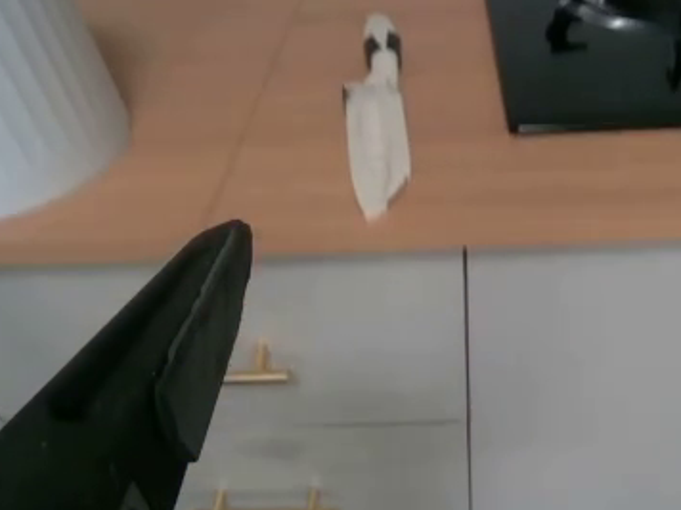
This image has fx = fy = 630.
Input: Answer this for the image: the spot at x=238, y=381 closer to the camera than the spot at x=651, y=274?
a. Yes
b. No
Output: b. No
Input: What's nearer the camera in this picture, the spot at x=507, y=438 or the spot at x=477, y=121?
a. the spot at x=477, y=121
b. the spot at x=507, y=438
Output: a. the spot at x=477, y=121
Input: Between the spot at x=134, y=85 and the spot at x=592, y=302, what's closest to the camera?
a. the spot at x=592, y=302
b. the spot at x=134, y=85
Output: a. the spot at x=592, y=302
Input: Where along the depth axis is the spot at x=299, y=6, counting from the camera?
a. 63.9cm
b. 104.3cm
Output: a. 63.9cm
Input: Now find how far the spot at x=477, y=121 is from the spot at x=507, y=438.
a. 7.5cm
b. 3.7cm
c. 30.4cm
d. 15.1cm
Output: c. 30.4cm
Input: Find the distance between the spot at x=651, y=274 and the spot at x=134, y=85.
a. 43.4cm
b. 27.3cm
c. 17.1cm
Output: a. 43.4cm
